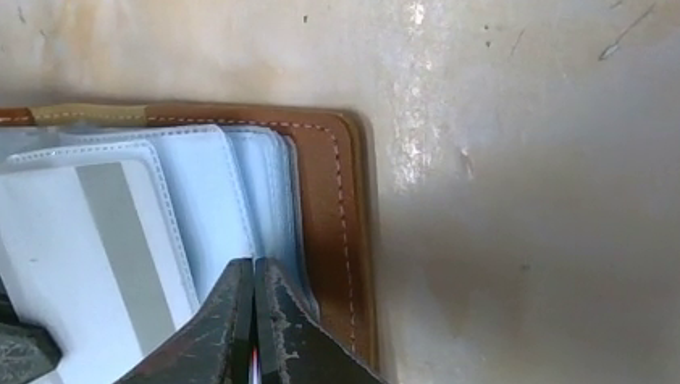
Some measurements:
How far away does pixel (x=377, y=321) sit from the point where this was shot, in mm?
It's about 143 mm away.
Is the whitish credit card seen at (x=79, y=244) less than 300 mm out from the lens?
yes
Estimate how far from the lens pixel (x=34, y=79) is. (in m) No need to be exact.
It's about 0.20 m away.
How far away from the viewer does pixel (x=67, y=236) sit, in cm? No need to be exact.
Close to 17 cm.
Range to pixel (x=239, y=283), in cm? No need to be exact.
Maybe 12 cm.
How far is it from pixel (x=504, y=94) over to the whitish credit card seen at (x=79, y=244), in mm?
About 111 mm.
